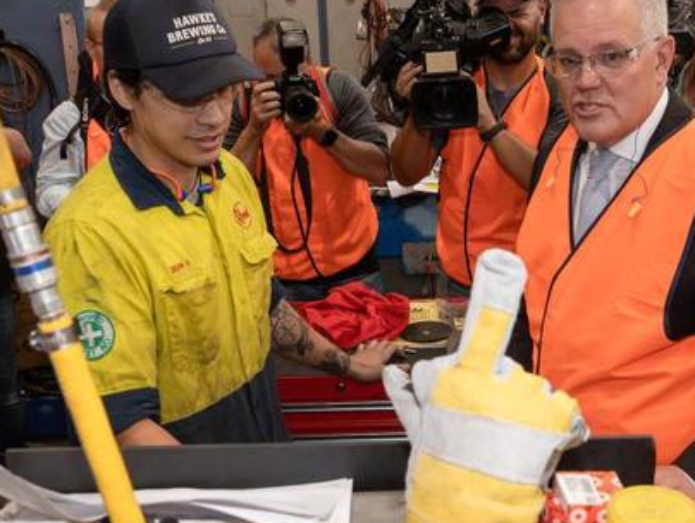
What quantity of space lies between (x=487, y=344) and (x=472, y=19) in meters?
2.17

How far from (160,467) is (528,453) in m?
0.48

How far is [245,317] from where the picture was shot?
1765 mm

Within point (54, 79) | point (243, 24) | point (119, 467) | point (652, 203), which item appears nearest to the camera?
point (119, 467)

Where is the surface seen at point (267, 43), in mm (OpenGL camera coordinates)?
(-286, 787, -3040)

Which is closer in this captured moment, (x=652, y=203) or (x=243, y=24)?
(x=652, y=203)

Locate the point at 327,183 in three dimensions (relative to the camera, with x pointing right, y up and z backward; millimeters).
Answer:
(-70, 287, -3067)

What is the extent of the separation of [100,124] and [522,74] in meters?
1.55

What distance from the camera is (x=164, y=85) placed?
1579mm

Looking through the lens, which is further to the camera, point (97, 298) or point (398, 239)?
point (398, 239)

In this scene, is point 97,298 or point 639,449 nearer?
point 639,449

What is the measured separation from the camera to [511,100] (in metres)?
2.78

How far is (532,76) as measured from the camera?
2787 mm

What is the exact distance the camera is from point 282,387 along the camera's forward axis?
108 inches

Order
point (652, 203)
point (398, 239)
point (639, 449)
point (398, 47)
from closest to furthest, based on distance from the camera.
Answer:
point (639, 449) < point (652, 203) < point (398, 47) < point (398, 239)

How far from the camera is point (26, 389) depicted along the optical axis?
384cm

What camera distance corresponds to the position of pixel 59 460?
105cm

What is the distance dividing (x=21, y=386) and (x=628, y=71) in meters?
3.18

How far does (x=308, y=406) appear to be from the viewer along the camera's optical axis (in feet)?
9.10

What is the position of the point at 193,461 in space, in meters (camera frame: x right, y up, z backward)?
(-0.18, -0.24, -1.01)

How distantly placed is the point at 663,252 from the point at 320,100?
1.82 m

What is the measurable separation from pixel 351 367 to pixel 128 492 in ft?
4.84

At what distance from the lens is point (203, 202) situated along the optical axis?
5.70 ft
